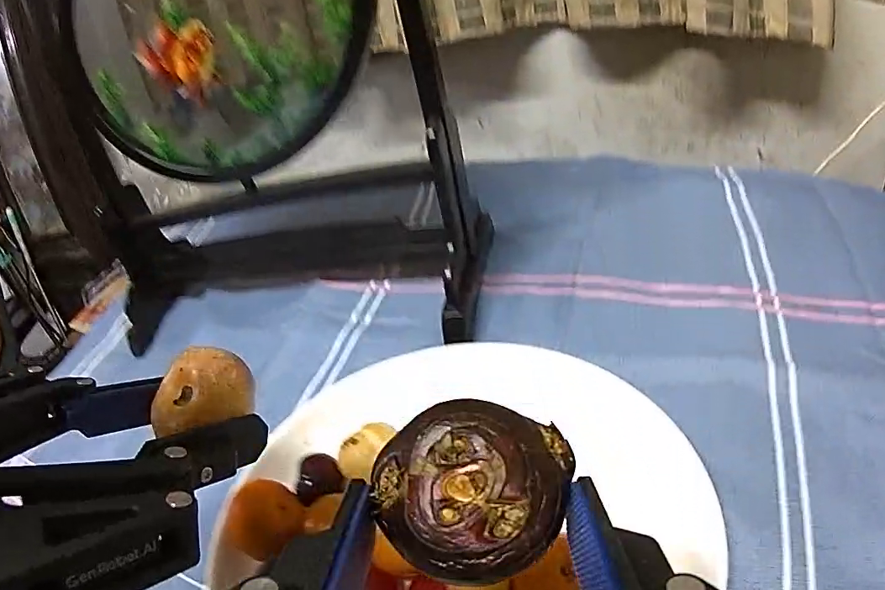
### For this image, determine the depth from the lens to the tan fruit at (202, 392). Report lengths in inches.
6.6

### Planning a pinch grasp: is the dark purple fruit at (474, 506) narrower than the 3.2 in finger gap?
yes

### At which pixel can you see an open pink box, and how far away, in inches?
open pink box not found

